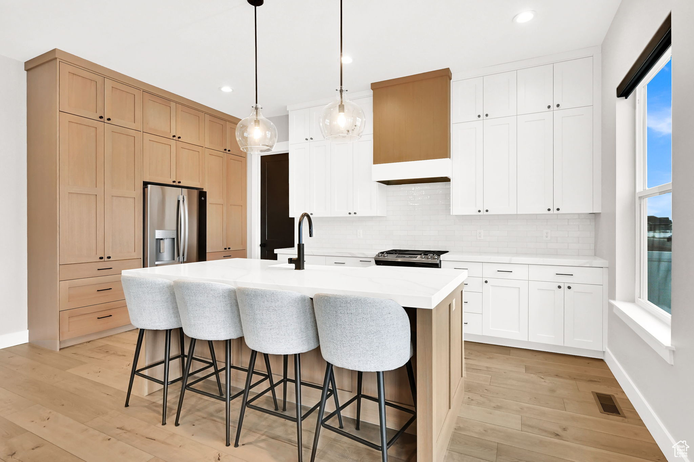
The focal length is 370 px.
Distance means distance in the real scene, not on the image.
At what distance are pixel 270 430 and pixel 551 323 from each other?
8.38 feet

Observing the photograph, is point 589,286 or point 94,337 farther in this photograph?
point 94,337

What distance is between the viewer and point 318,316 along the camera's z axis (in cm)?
169

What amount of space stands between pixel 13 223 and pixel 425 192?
13.8ft

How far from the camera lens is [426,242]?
432cm

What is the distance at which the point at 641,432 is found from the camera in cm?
210

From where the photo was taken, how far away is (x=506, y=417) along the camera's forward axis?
2.27 metres

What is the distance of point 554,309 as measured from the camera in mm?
3297

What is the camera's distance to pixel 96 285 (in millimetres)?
3785

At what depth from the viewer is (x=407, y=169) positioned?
398cm

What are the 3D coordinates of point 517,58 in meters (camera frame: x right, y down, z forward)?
(1.62, -1.64, 3.55)

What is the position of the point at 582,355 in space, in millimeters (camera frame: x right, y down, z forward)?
(2051, 1084, 3264)

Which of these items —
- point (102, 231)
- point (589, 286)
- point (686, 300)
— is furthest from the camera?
point (102, 231)

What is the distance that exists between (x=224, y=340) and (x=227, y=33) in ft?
8.09

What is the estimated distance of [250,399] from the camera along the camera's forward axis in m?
2.11

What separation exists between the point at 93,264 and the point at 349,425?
3.12m

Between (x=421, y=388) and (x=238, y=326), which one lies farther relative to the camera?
(x=238, y=326)

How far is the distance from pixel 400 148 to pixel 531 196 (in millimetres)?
1393

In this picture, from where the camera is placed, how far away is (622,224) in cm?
279

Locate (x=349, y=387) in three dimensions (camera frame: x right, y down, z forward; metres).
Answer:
(0.01, 0.91, 2.19)

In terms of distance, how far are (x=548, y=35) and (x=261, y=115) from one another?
2.48 metres

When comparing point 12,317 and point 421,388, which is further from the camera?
point 12,317

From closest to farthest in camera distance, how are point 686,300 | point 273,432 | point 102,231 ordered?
point 686,300, point 273,432, point 102,231
